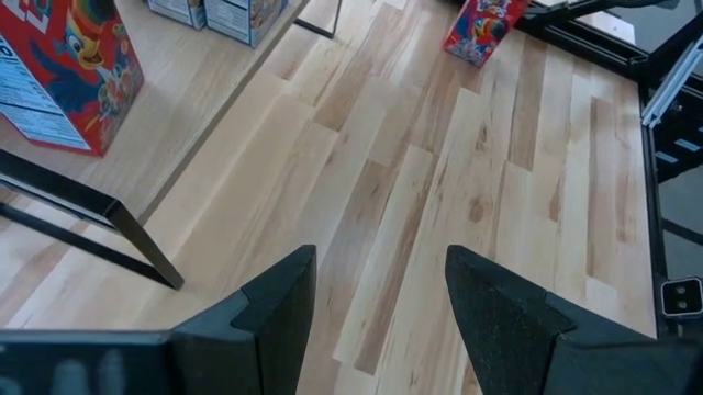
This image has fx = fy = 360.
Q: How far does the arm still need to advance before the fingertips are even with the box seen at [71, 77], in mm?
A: I'd say 96 mm.
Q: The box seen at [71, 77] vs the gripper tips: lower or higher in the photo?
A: The box seen at [71, 77] is higher in the photo.
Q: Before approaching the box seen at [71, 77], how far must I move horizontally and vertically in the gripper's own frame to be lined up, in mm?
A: It's 157 mm to the left and 53 mm up.
